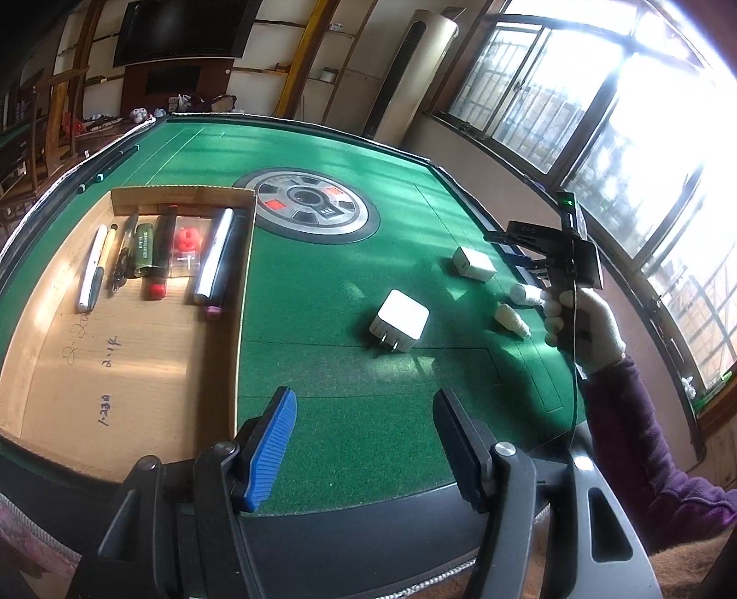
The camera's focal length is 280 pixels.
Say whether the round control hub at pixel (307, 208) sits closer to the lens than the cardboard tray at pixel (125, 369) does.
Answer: no
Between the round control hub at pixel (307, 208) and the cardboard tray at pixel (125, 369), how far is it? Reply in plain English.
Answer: Estimated: 12.2 inches.
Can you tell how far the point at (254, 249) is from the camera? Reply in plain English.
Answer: Approximately 11.3 inches.
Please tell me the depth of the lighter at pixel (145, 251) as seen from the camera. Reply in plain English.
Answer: 8.2 inches.
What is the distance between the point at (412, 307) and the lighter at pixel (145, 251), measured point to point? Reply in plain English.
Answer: Estimated: 10.7 inches.
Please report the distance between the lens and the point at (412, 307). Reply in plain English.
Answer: The depth is 10.9 inches.
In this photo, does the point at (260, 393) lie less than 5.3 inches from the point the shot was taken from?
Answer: no
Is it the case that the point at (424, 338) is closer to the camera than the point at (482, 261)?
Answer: yes
